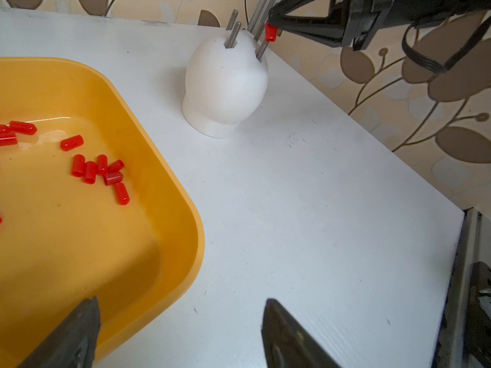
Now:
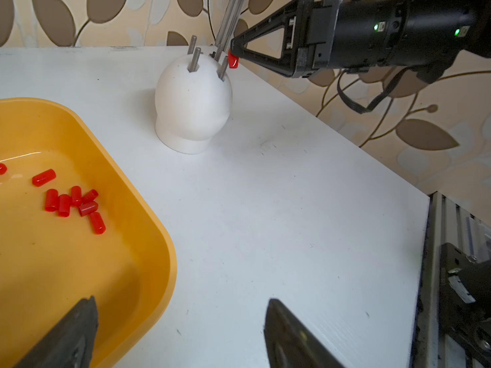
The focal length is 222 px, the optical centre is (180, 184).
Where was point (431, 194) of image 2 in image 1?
[466, 210]
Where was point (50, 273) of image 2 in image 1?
[74, 236]
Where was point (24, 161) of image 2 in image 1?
[53, 124]
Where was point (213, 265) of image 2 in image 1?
[233, 251]
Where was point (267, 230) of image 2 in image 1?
[289, 223]
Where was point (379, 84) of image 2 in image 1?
[424, 85]
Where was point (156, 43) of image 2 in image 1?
[188, 21]
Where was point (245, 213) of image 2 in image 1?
[269, 204]
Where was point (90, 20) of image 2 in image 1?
out of view
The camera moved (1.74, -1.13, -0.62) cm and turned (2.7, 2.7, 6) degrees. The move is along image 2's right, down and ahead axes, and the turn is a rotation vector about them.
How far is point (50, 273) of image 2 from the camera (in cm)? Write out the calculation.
In image 1: (74, 236)
Lens distortion: small, but non-square pixels can throw off triangulation
Estimated depth ~ 19.7 cm
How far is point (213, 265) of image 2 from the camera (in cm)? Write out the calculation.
In image 1: (233, 251)
Lens distortion: small
Without the rotation = (233, 251) rotated by (-2.7, -2.7, -6) degrees = (230, 256)
Parallax in x = 230 - 213 = 17 px
Pixels from centre = 230 - 180 = 50 px
Depth = (focal length * move right - pixels from centre * move ahead) / parallax = (222 * 1.74 - 50 * (-0.62)) / 17 = (386.28 - (-31)) / 17 = 417.28 / 17 = 24.5 cm
